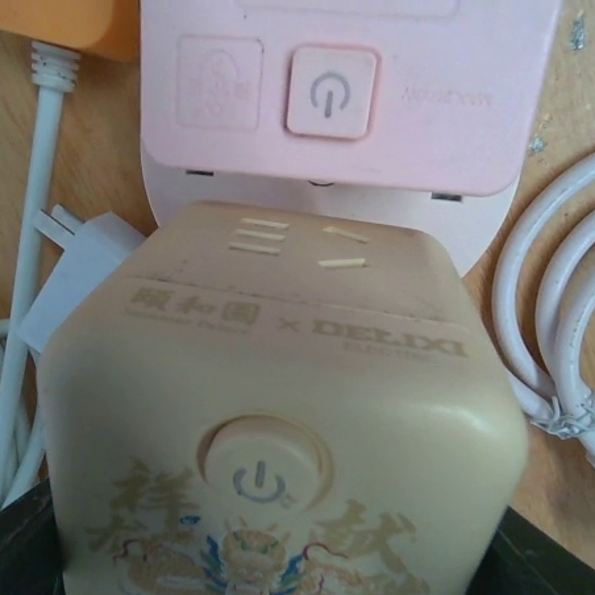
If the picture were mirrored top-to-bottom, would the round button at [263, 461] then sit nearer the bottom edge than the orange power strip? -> no
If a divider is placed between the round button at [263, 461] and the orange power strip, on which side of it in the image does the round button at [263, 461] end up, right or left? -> right
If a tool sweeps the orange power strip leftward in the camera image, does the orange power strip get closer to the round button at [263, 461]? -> no
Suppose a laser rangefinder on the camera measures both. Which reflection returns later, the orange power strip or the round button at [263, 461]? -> the orange power strip
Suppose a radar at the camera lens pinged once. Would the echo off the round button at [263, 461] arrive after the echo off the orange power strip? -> no
